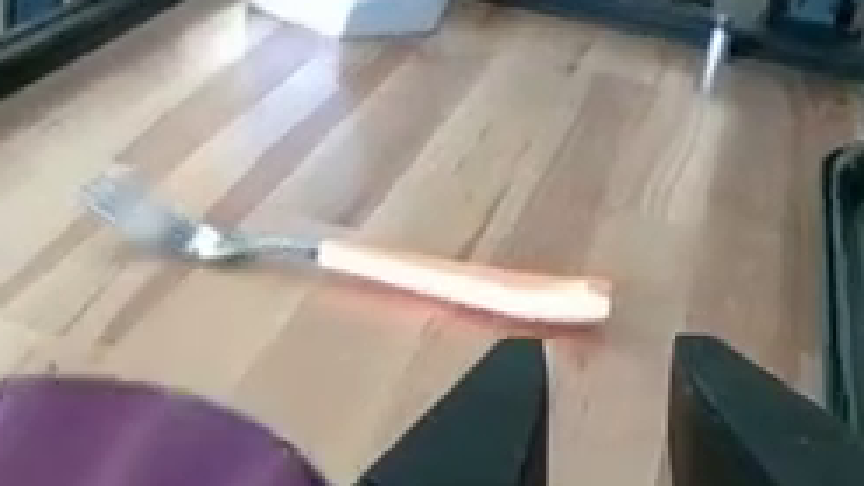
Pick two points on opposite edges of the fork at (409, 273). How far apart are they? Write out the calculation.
Actual size ≈ 21.0 cm
Endpoints: (86, 201), (605, 317)
Apparent size = √((605 - 86)² + (317 - 201)²) = 532 px
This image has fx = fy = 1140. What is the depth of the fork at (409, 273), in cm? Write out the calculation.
Distance = focal length · actual size / apparent size = 1140 · 21.0 / 532 = 45.0 cm
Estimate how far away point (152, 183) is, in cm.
47.1
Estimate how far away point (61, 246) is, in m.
0.42
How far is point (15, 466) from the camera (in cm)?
16.5
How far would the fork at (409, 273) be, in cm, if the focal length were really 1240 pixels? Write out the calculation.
Distance = focal length · actual size / apparent size = 1240 · 21.0 / 532 = 48.9 cm
